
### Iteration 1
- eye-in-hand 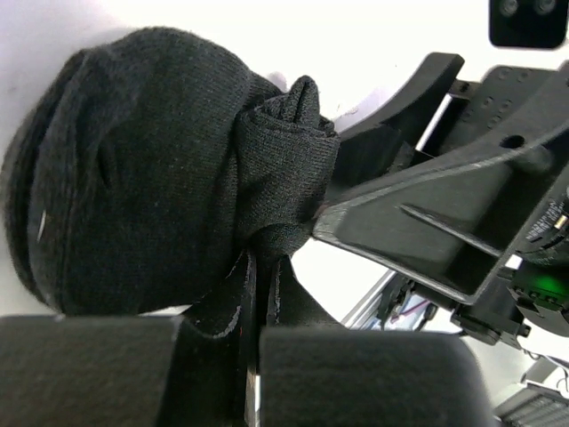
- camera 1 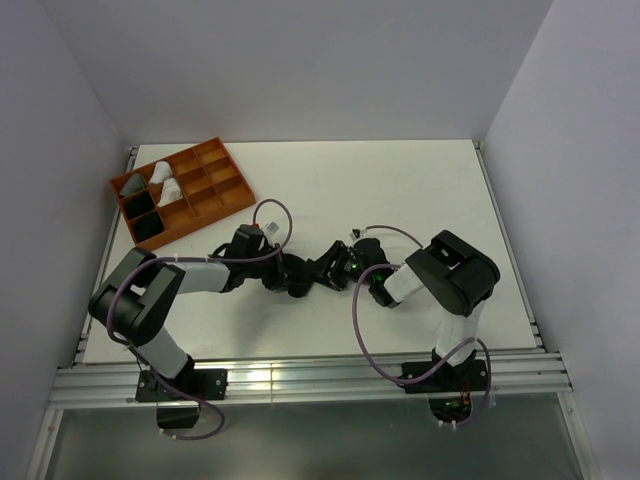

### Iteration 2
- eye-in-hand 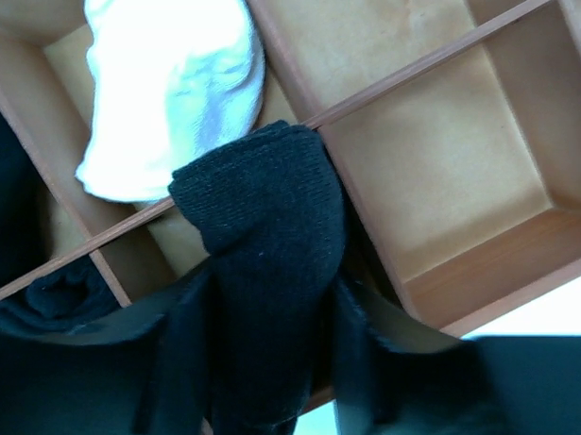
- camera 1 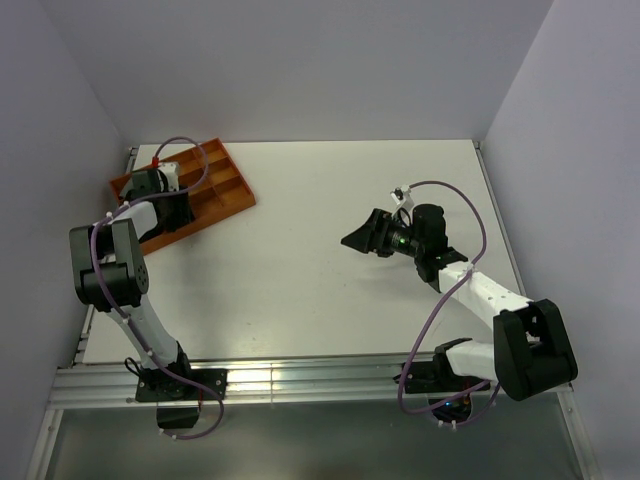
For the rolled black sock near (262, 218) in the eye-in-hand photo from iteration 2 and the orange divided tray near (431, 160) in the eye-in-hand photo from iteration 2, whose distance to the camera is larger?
the orange divided tray
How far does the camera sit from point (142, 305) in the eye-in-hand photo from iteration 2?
0.091 m
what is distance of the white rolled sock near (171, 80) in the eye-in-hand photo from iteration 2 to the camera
0.114 m
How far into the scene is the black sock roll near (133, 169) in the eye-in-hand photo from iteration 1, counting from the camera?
0.106 m
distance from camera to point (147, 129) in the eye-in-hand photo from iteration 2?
0.120 m
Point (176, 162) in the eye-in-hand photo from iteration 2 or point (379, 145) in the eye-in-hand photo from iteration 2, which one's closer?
point (176, 162) in the eye-in-hand photo from iteration 2
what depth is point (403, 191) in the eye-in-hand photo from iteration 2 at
0.165 m
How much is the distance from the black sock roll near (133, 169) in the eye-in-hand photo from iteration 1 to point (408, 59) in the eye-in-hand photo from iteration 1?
0.198 m
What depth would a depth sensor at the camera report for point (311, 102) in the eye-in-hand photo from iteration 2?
0.114 m
